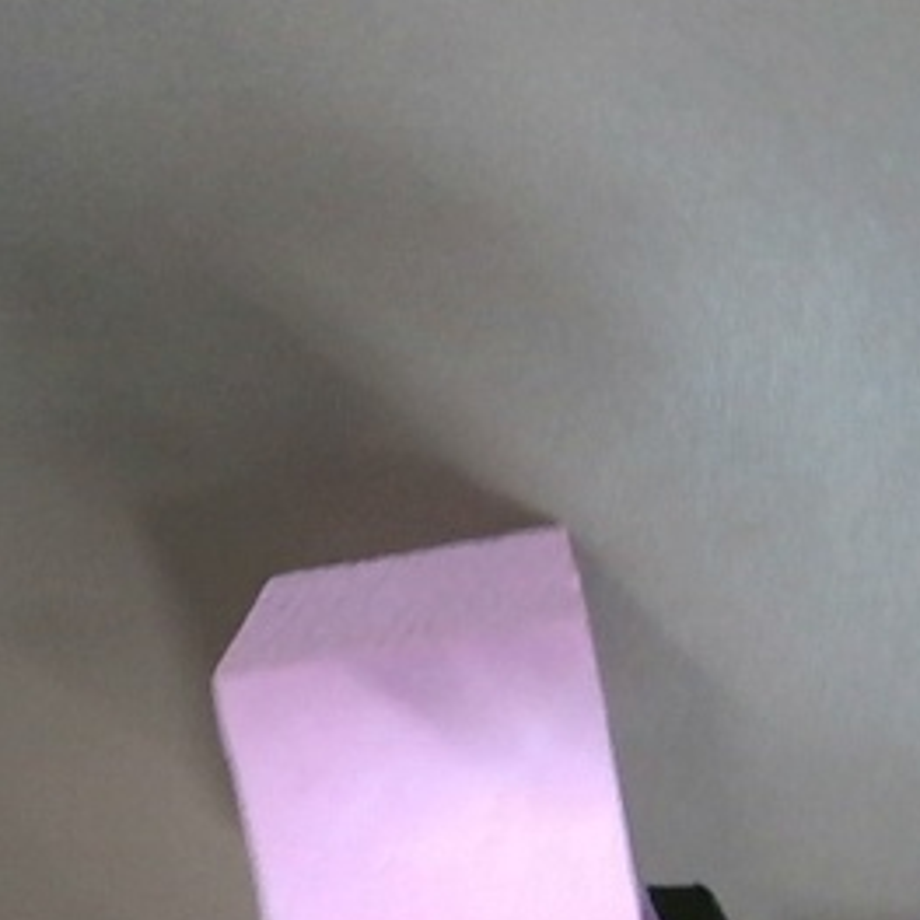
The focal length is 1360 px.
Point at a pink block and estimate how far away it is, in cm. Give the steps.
Pixel: (418, 778)
Opposite edges: (243, 828), (612, 762)
Size in pixels = sqrt((612 - 243)^2 + (828 - 762)^2) = 375 px
Actual size ≈ 5.9 cm
Distance = focal length * actual size / size in pixels = 1360 * 5.9 / 375 = 21.4 cm
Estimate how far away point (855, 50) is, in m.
0.245
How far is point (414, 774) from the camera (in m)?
0.211
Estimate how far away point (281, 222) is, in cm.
26.1
